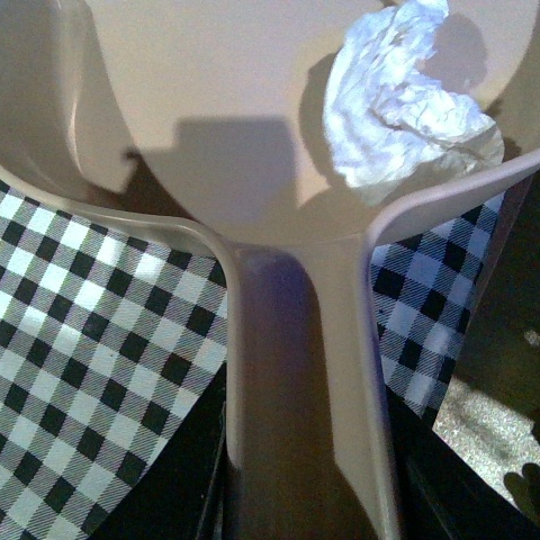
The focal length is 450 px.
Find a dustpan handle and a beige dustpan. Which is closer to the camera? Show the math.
Dustpan handle: pixel (307, 428), depth ≈ 8.2 cm
Beige dustpan: pixel (207, 89), depth ≈ 17.7 cm
Depths: 8.2 < 17.7
Answer: dustpan handle
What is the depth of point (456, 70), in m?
0.15
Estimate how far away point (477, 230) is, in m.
0.17
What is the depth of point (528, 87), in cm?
14.6
